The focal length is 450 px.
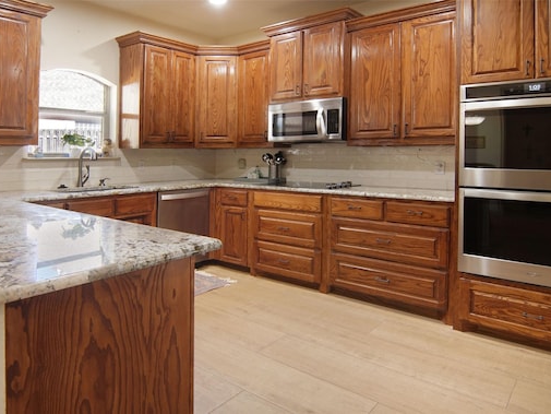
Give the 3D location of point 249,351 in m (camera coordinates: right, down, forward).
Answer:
(-0.16, 0.89, 2.77)

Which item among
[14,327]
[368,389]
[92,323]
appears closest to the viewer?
[14,327]

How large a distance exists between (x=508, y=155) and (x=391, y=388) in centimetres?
162

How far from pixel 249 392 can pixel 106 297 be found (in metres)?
1.34

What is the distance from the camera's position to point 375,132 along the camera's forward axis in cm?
394

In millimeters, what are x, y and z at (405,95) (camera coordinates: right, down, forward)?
(1056, -909, 3755)

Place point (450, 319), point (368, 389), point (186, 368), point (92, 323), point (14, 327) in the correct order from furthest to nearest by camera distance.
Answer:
point (450, 319), point (368, 389), point (186, 368), point (92, 323), point (14, 327)

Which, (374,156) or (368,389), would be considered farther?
(374,156)

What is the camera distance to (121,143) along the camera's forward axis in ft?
14.8

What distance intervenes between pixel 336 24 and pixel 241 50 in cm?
123

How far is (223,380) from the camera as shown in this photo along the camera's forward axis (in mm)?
2399

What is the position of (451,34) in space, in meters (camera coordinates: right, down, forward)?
(1.34, -1.32, 3.55)

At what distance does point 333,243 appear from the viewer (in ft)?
12.7

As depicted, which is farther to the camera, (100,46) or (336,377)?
(100,46)

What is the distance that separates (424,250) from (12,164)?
3.44 m

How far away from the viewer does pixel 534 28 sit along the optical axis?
2831 mm

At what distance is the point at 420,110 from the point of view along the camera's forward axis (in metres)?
3.68

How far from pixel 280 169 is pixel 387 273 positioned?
6.20 feet

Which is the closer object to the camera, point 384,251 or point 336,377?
point 336,377

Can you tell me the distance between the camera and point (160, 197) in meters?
4.19

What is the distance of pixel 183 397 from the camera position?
1.44 meters

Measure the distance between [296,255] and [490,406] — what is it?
83.9 inches

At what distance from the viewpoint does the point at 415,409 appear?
2196mm
